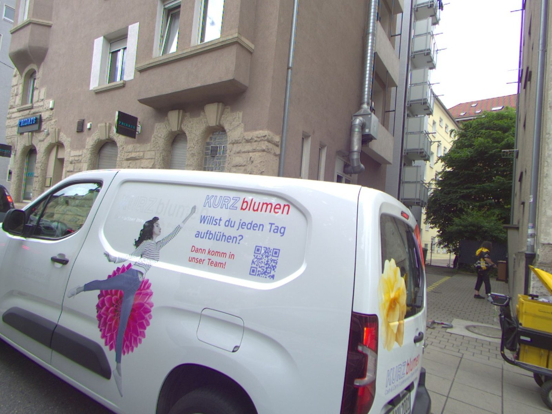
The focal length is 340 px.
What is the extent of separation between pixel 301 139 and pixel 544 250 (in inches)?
223

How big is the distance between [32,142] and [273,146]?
12007 millimetres

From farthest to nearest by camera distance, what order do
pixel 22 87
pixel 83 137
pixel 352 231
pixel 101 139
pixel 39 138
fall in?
1. pixel 22 87
2. pixel 39 138
3. pixel 83 137
4. pixel 101 139
5. pixel 352 231

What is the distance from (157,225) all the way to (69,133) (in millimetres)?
12929

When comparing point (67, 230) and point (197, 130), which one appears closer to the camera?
point (67, 230)

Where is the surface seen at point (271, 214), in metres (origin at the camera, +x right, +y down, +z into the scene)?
(-0.02, 0.04, 1.86)

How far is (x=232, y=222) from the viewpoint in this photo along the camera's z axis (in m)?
1.86

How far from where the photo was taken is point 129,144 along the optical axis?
10.7 meters

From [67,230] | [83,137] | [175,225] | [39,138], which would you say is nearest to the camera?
[175,225]

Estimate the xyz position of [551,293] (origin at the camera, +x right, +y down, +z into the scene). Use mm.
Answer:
(3705, 1112, 4413)

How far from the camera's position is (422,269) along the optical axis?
2.04 meters

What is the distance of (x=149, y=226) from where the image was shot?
222cm

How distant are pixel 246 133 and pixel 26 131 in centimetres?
1149

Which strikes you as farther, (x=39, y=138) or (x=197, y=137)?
(x=39, y=138)

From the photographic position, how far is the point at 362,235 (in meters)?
1.36

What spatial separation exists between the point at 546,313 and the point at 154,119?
9894 mm

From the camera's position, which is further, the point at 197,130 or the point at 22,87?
the point at 22,87

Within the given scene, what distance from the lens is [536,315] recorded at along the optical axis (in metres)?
3.68

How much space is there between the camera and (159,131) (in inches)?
391

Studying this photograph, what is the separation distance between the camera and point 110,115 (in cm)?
1143

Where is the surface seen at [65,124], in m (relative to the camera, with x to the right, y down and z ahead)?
(-7.88, -2.96, 13.11)

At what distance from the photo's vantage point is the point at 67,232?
312cm

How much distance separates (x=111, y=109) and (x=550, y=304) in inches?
481
